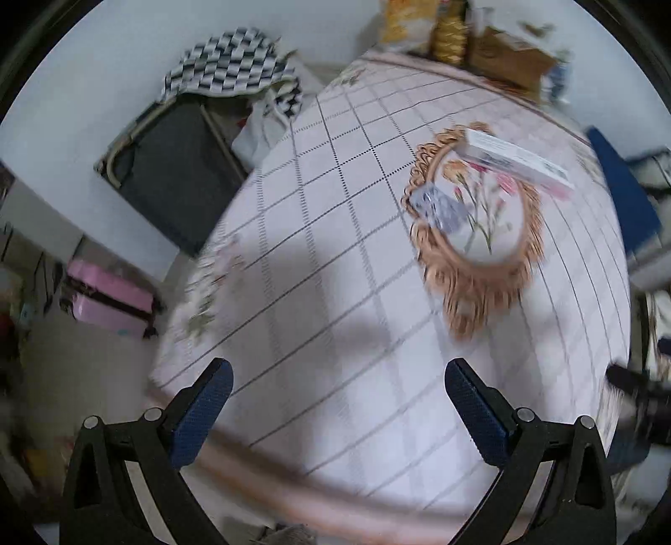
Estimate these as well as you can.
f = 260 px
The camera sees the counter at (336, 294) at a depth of 26cm.
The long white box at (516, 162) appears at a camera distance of 28cm.
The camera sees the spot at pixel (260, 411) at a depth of 22cm.
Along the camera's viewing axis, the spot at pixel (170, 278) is 104cm out.
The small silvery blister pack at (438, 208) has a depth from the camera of 29cm.
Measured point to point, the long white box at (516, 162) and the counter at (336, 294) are 33cm apart.
